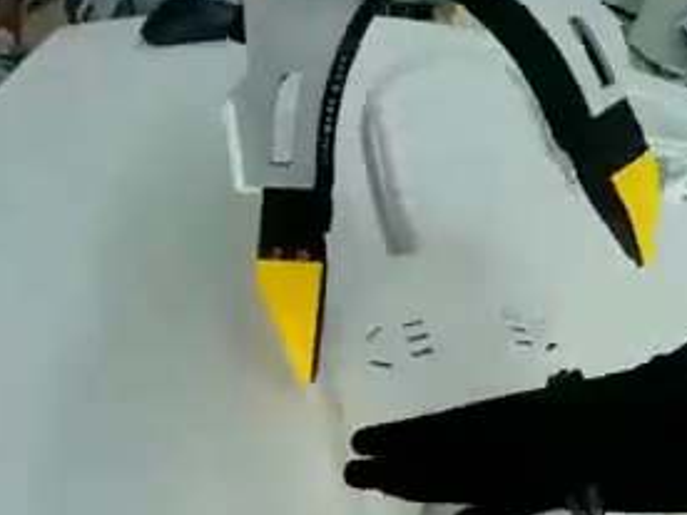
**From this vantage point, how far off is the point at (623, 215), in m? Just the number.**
0.182

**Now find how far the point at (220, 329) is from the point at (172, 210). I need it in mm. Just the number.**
86

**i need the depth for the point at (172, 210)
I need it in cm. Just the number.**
27.1

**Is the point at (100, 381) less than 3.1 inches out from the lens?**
Nope

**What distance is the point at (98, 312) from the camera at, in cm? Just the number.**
22.1

